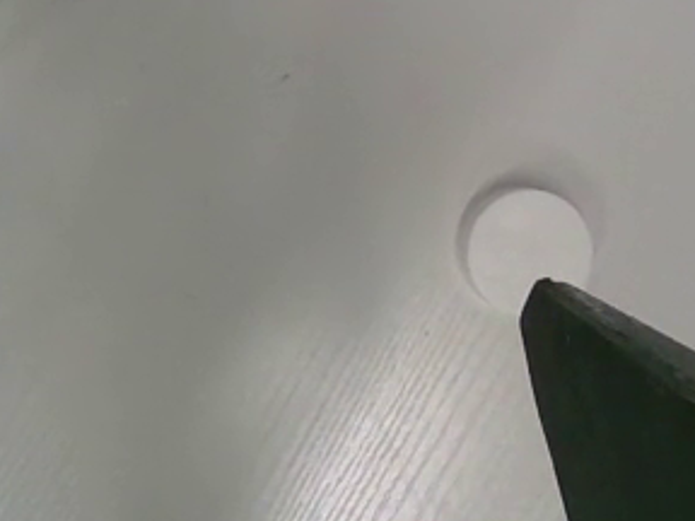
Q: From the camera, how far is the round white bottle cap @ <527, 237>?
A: About 298 mm
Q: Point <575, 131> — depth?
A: About 300 mm
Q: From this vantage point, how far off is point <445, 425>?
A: About 302 mm
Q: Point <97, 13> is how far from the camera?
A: About 286 mm
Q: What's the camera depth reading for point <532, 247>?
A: About 298 mm
